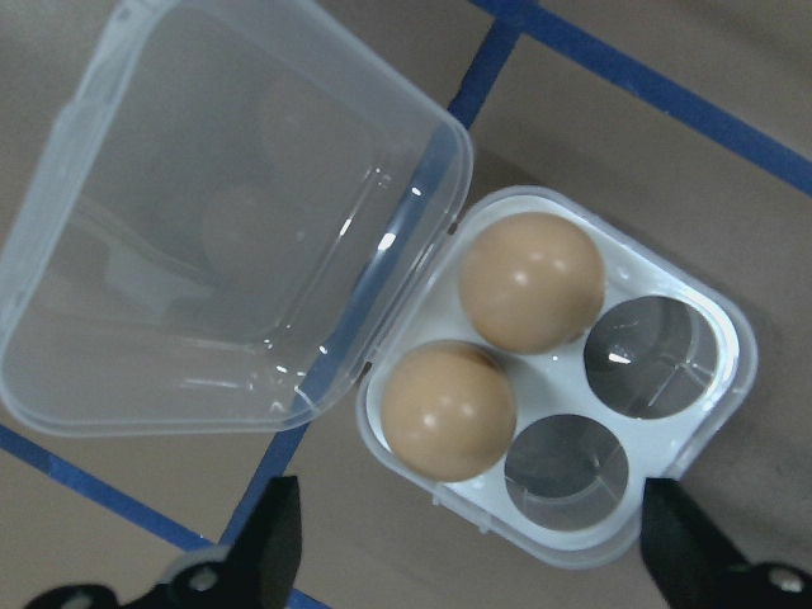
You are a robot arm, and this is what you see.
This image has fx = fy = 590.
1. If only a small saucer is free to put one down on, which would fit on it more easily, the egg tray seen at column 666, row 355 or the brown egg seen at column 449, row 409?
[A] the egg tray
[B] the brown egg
[B] the brown egg
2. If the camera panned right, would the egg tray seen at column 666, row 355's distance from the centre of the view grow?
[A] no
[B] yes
[A] no
